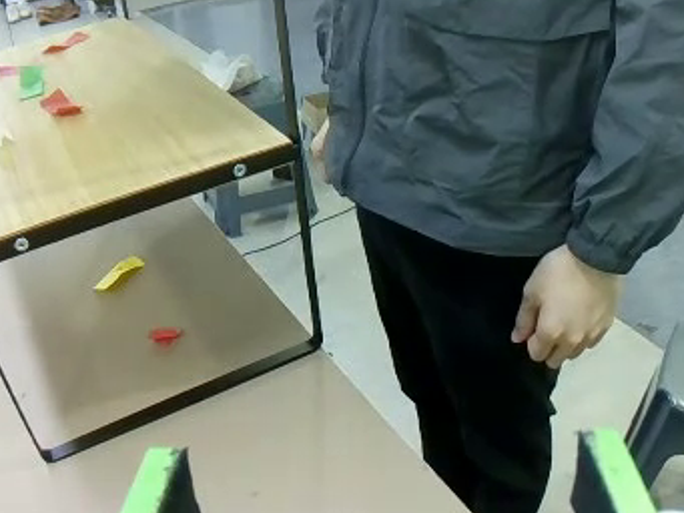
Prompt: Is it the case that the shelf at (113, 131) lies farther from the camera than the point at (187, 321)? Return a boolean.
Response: False

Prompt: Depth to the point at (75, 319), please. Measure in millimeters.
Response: 558 mm

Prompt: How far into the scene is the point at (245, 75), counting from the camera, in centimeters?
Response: 228.0 cm

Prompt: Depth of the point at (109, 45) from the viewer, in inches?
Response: 24.8 in

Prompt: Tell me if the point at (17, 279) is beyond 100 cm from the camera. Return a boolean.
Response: False

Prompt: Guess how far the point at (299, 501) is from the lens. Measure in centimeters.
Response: 40.2 cm

